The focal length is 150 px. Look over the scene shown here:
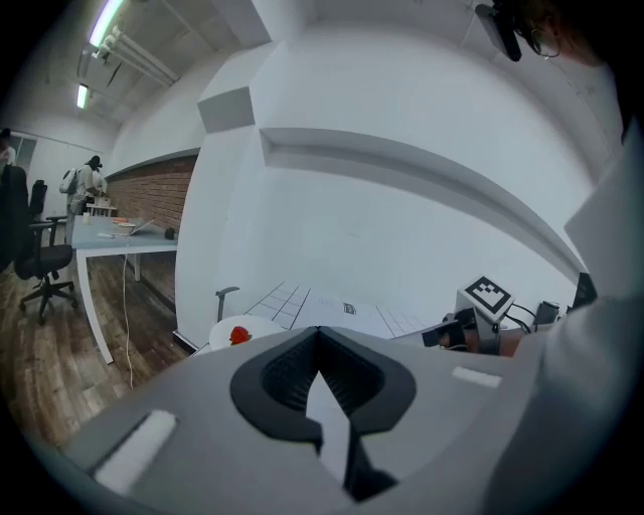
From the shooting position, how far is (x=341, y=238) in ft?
2.470

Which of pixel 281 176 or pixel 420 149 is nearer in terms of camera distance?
pixel 420 149

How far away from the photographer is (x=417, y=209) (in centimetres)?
67.7

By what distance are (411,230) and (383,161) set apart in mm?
386

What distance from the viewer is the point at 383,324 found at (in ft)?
1.539

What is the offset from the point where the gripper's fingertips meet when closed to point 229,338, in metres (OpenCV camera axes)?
(-0.183, 0.104, 0.131)

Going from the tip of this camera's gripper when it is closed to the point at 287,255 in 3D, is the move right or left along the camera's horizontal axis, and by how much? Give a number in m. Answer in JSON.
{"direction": "left", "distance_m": 0.197}

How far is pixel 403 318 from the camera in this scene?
1.818 feet

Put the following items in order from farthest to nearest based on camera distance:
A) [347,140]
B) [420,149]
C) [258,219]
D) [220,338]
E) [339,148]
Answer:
1. [258,219]
2. [339,148]
3. [347,140]
4. [420,149]
5. [220,338]

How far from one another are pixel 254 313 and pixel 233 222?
54.1cm

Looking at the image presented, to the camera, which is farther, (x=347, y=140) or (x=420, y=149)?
(x=347, y=140)

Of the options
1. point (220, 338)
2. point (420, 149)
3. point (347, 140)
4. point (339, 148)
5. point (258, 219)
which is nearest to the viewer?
point (220, 338)

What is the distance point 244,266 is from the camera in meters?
0.861

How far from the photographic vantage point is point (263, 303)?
0.418m

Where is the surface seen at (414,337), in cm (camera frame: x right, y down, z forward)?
(10.7, 9.6, 14.9)

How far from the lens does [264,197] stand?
0.809 metres

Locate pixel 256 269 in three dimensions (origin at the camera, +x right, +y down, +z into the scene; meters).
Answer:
(-0.388, 0.078, 0.848)

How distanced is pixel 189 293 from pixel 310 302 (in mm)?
814

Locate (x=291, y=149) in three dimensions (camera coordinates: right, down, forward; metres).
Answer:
(-0.177, -0.614, 0.760)

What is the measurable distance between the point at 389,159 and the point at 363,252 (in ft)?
1.675

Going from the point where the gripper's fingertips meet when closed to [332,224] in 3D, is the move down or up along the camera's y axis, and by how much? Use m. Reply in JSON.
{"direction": "up", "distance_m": 0.211}

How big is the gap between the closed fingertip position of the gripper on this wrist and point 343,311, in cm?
42.9

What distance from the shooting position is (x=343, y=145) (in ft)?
2.185

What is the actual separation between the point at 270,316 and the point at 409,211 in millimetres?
754

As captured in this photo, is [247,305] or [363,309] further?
[247,305]

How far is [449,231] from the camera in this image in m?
0.654

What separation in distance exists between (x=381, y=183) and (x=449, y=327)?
73.6cm
